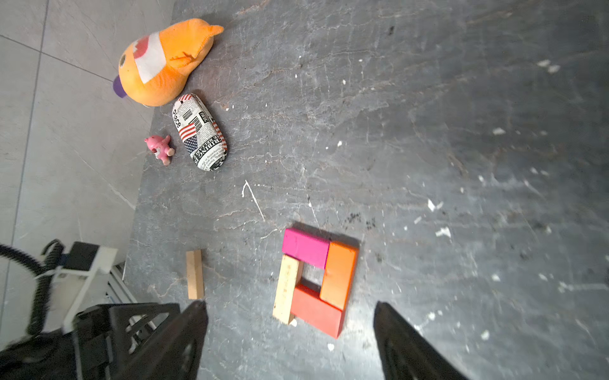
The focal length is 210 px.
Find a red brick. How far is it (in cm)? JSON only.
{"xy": [316, 313], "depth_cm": 23.9}
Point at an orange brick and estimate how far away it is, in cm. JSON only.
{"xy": [338, 275], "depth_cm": 22.9}
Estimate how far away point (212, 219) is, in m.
0.367
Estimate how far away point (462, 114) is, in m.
0.191
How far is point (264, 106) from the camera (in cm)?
31.9
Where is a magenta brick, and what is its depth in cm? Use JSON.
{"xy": [305, 247], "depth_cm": 25.2}
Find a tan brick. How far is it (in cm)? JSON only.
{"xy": [288, 289], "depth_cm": 26.2}
